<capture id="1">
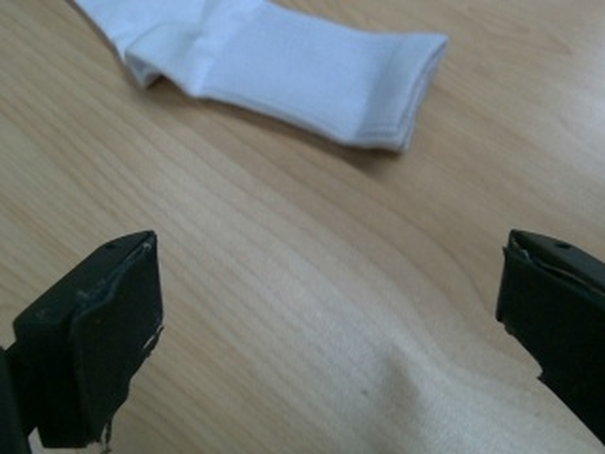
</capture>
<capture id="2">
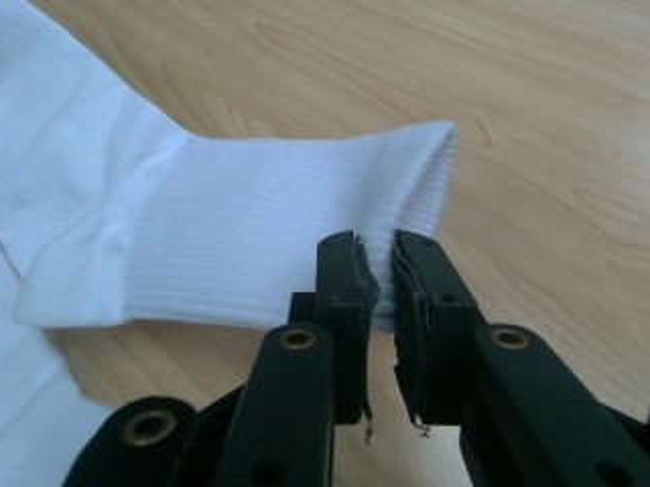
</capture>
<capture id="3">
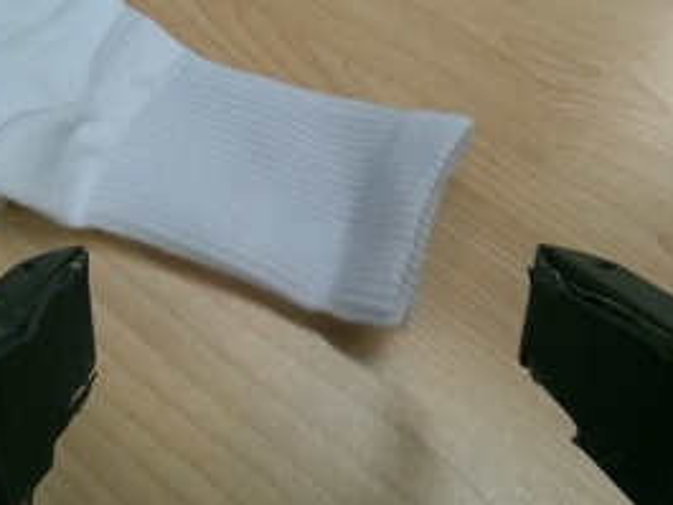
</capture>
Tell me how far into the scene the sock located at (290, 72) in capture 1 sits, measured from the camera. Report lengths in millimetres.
201 millimetres

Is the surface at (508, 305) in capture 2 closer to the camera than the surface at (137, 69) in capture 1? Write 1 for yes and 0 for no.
1

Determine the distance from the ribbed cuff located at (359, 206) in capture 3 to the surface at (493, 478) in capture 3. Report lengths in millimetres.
81 millimetres

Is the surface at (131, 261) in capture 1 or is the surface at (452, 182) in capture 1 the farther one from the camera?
The surface at (452, 182) in capture 1

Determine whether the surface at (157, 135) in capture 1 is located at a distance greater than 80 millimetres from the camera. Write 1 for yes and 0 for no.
1

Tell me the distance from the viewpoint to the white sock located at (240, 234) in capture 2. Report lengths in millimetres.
141 millimetres

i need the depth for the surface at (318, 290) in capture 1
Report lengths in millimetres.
160 millimetres

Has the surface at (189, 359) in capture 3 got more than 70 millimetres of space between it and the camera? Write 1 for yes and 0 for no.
1

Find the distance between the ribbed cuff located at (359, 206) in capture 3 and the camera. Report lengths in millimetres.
168 millimetres

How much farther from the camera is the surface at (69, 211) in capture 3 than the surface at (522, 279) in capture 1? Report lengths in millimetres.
70 millimetres

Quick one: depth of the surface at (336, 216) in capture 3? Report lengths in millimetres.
169 millimetres

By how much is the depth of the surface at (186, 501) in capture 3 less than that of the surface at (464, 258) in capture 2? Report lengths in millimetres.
29 millimetres

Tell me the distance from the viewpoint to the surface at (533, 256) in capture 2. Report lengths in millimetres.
163 millimetres

